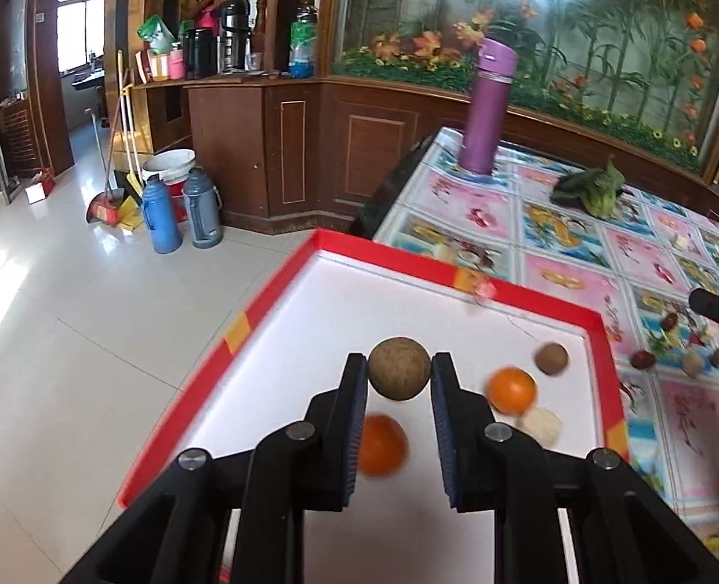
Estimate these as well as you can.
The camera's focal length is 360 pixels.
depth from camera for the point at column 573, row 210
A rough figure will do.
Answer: 0.48 metres
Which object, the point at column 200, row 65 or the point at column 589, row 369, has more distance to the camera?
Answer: The point at column 200, row 65
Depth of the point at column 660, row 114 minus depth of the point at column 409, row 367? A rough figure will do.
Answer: 0.86 metres
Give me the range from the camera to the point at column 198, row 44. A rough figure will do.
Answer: 1.15 metres
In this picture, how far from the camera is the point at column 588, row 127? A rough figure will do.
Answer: 1.10 metres
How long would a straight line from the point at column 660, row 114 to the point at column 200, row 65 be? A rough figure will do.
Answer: 2.03 metres
